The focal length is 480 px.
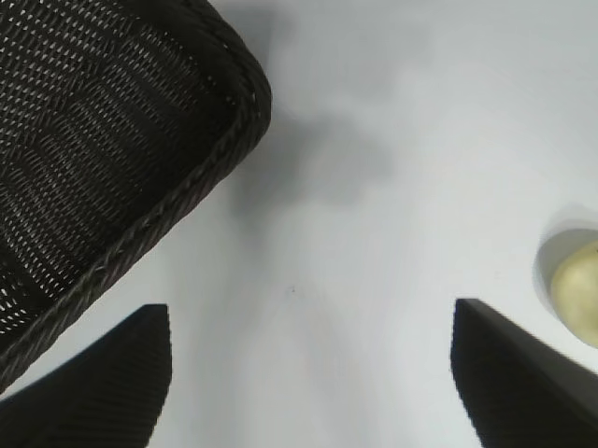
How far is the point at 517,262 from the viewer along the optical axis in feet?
1.02

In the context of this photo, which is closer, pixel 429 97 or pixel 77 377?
pixel 77 377

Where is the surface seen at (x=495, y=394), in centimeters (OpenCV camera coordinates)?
(3.9, 3.7, 9.8)

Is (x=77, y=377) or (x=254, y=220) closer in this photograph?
(x=77, y=377)

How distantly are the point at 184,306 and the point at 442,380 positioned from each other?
196mm

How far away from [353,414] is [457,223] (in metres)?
0.15

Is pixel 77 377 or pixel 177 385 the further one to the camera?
pixel 177 385

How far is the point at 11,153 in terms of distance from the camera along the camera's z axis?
37.5 centimetres

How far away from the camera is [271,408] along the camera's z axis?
354 millimetres

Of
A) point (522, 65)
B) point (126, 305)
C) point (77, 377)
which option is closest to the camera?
point (77, 377)

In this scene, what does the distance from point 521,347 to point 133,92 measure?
0.33 m

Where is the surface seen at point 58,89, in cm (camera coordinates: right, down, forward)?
(-18.1, -9.3, 36.0)

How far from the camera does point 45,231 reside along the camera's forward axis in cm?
36.9

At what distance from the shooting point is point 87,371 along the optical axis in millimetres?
87

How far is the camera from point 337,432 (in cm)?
34.1

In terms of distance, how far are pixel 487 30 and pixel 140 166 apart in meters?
0.26

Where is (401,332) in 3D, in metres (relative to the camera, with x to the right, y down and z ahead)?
(0.068, 0.082, 0.331)

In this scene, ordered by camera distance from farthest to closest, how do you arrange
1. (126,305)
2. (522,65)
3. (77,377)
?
(126,305)
(522,65)
(77,377)

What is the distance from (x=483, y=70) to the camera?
12.56 inches

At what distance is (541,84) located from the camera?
310 mm

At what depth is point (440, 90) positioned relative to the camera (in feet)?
1.07

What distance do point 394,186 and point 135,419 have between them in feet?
0.85

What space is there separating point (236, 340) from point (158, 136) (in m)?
0.16
